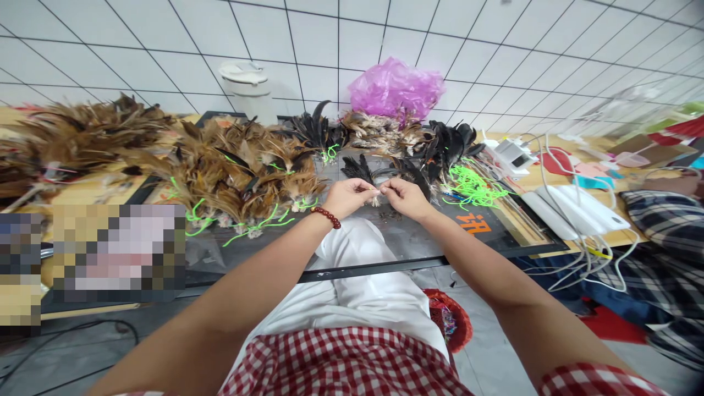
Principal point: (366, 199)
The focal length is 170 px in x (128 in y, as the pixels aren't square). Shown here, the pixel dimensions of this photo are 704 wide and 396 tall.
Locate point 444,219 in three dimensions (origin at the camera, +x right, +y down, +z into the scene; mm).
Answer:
(134, 45, 297)

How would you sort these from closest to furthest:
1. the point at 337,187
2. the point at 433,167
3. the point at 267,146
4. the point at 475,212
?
the point at 337,187, the point at 267,146, the point at 475,212, the point at 433,167

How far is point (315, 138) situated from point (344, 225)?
0.999ft

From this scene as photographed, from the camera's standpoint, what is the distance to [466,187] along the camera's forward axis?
0.421 m

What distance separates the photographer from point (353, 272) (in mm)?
267

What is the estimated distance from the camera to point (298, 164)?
35.9cm

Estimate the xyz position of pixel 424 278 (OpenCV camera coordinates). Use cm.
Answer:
(34.6, 61.9, 102.9)

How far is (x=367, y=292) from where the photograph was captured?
35.7 centimetres

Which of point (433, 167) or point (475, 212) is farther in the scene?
point (433, 167)

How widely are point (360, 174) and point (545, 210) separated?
1.401 ft

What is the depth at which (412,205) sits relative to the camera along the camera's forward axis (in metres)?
0.306

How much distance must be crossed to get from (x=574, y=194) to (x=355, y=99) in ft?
1.966

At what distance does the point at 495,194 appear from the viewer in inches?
16.78

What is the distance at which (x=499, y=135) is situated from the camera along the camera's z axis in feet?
2.365

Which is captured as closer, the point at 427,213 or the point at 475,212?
the point at 427,213

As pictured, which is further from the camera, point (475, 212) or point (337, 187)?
point (475, 212)

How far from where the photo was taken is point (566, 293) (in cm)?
65.1

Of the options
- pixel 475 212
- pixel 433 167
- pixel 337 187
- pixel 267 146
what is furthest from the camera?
pixel 433 167

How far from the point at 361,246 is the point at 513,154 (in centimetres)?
54.2

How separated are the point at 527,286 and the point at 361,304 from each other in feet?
0.918

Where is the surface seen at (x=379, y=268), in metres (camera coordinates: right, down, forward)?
(0.020, 0.146, 0.278)

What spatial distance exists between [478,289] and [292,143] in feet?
1.631

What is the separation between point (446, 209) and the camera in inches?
16.15
